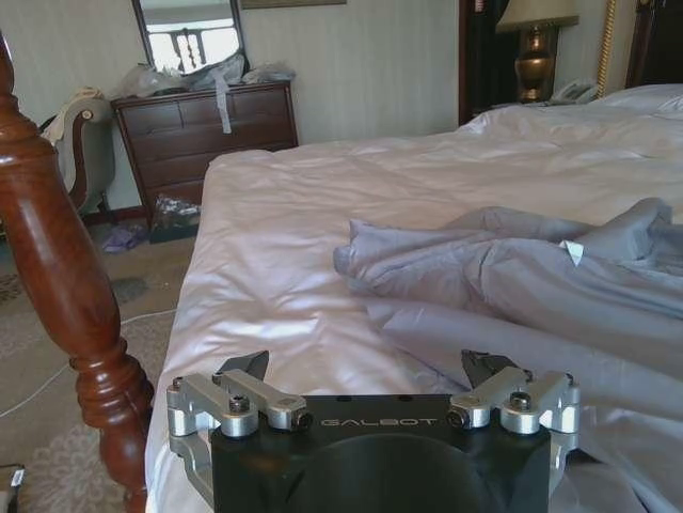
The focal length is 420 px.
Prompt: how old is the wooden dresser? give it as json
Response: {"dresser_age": null, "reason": "can't tell from the photo"}

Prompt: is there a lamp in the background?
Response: yes, there is

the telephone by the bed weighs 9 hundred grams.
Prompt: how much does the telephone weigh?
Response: the telephone weighs 9 hundred grams.

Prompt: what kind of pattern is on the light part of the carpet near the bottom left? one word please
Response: floral

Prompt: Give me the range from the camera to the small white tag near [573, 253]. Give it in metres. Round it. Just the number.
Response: 0.5

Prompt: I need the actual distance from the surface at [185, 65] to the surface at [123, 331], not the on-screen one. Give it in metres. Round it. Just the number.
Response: 2.2

